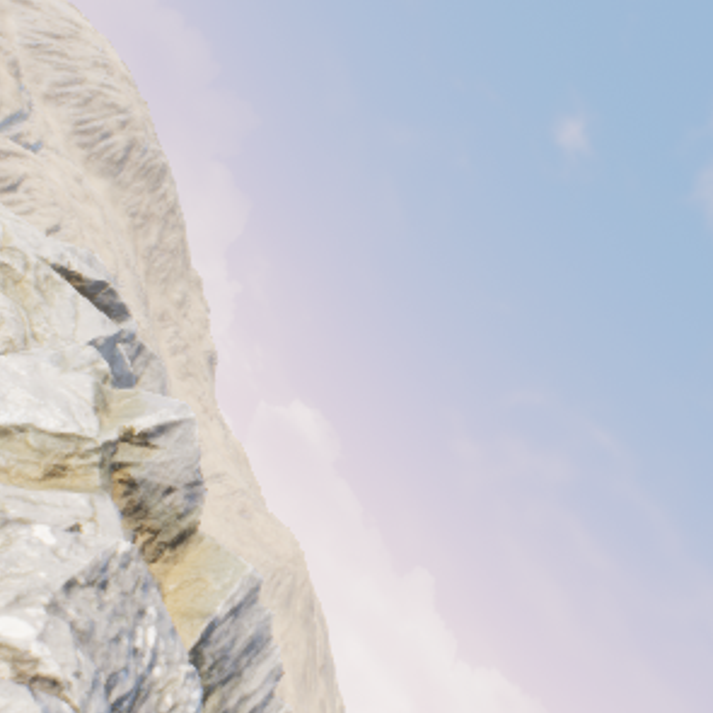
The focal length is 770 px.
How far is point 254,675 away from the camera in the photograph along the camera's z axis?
101 feet

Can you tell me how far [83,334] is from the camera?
35811 millimetres

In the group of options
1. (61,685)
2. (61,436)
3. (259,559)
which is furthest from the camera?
(259,559)

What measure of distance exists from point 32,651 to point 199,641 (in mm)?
12127

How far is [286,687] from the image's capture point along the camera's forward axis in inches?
2764

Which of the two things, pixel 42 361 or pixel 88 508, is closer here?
pixel 88 508

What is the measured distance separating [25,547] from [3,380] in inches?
406

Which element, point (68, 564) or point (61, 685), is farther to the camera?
point (68, 564)

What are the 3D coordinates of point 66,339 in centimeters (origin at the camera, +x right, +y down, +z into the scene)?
(-1161, -82, 3448)

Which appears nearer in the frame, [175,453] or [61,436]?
[61,436]

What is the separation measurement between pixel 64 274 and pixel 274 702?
21.6 metres

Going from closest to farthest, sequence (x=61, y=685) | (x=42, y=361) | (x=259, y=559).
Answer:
(x=61, y=685)
(x=42, y=361)
(x=259, y=559)

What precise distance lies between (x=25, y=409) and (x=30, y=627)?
12.0 metres

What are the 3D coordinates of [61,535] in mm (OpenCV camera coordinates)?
(-6442, 3976, 19105)

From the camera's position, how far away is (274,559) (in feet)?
265

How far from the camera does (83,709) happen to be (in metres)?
16.8

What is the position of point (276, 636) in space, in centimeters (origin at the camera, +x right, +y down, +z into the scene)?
(-661, 2541, 7427)

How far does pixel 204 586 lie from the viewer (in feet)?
95.1

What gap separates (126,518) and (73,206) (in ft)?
189

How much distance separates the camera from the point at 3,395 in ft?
87.5

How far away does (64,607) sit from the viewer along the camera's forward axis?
17.6 metres

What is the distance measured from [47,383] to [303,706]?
175 feet

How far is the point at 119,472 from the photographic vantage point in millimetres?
28148
